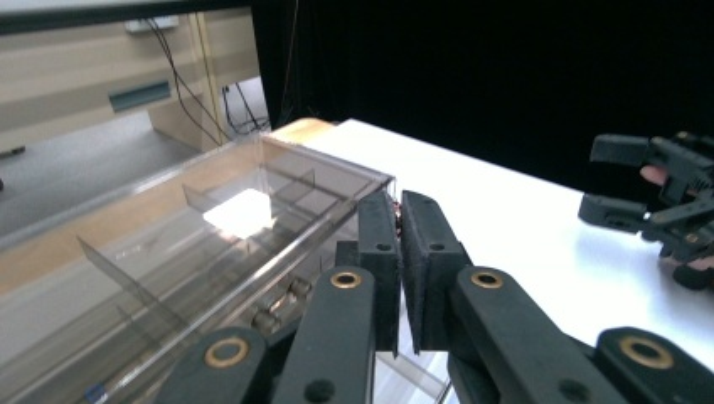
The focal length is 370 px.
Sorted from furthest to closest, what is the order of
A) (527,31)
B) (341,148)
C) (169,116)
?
(169,116)
(527,31)
(341,148)

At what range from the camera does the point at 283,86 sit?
1.358 m

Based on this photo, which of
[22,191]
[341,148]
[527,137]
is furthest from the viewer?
[22,191]

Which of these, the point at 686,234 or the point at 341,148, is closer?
the point at 686,234

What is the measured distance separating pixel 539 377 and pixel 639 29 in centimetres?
97.4

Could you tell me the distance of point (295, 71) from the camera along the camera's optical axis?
4.324ft

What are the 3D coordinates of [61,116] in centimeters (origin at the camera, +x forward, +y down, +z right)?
(110.2, -25.9, -90.0)

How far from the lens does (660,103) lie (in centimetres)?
78.0

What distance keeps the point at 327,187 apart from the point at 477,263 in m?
0.157

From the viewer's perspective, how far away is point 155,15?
92.4 cm

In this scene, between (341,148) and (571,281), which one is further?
(341,148)

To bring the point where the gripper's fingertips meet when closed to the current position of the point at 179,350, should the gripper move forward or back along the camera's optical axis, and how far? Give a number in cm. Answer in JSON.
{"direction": "forward", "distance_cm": 2.8}

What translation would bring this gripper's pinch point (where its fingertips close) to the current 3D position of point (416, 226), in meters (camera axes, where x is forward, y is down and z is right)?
(-0.023, -0.001, 0.005)

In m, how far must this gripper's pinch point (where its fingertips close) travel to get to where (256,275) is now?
0.086

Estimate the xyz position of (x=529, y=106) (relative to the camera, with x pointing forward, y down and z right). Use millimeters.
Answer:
(966, -253, 457)

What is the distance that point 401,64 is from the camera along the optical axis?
1.198 metres

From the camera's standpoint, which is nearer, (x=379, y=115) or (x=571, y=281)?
(x=571, y=281)

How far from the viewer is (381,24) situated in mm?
1191

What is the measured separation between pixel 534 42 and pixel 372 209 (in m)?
0.981

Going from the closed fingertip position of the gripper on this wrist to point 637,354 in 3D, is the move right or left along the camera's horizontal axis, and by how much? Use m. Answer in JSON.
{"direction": "right", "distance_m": 0.033}

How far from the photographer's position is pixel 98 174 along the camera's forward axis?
60.16 inches

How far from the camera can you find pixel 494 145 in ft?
3.555

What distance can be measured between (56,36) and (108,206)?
1160mm

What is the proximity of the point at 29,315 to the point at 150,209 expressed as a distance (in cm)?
8.1

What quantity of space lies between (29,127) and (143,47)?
414 millimetres

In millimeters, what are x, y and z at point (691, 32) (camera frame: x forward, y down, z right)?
(704, -328, 645)

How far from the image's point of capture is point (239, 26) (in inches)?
58.22
